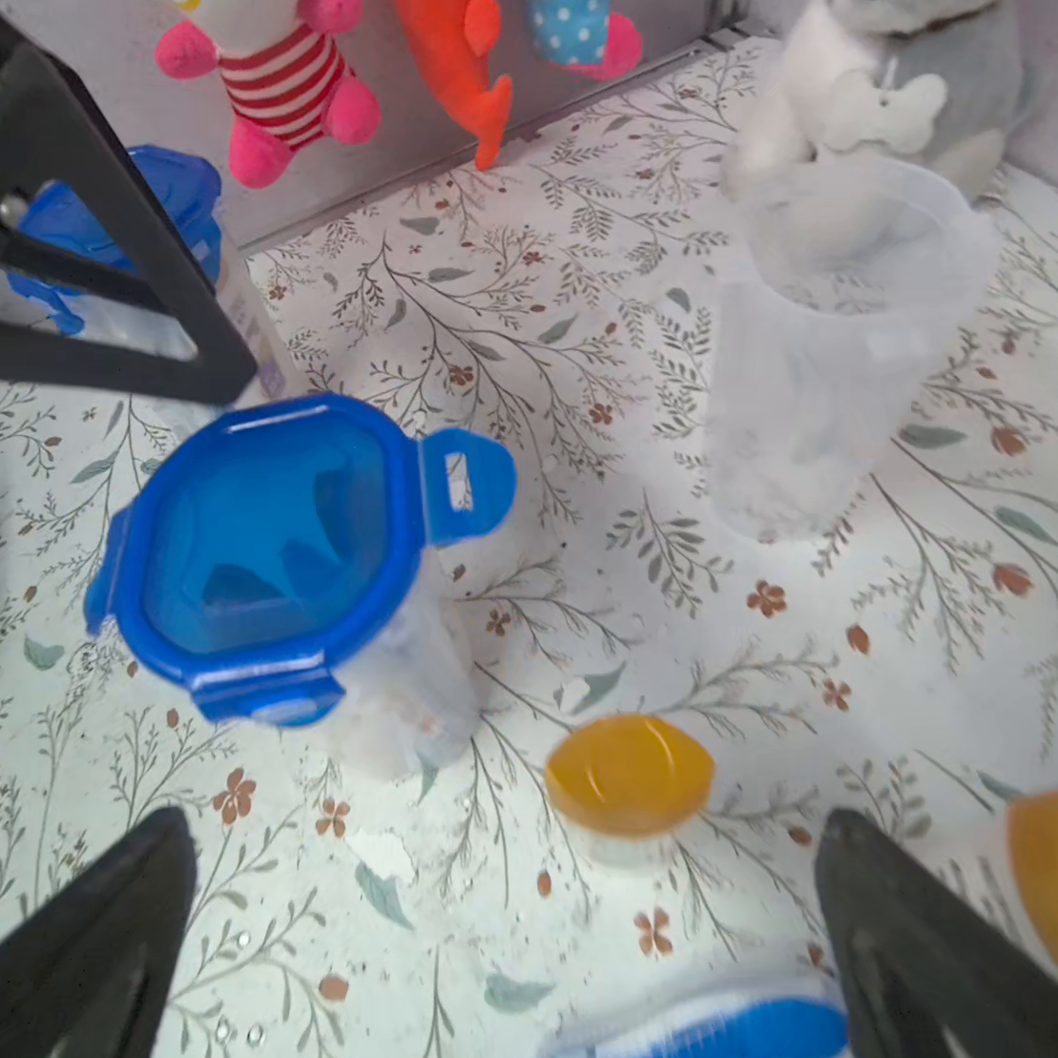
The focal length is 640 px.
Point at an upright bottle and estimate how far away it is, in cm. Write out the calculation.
Location: (628, 787)
Edge pixels: (559, 744), (685, 825)
Size in pixels = √((685 - 559)² + (825 - 744)²) = 150 px
Physical size ≈ 3.5 cm
Distance = focal length × physical size / size in pixels = 640 × 3.5 / 150 = 14.9 cm
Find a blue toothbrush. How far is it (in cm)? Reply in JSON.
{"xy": [699, 1031], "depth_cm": 20.7}
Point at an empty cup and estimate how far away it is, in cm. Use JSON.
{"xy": [828, 342], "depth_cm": 20.0}
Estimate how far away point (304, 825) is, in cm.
26.9
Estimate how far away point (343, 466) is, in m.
0.18
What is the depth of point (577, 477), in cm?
34.3
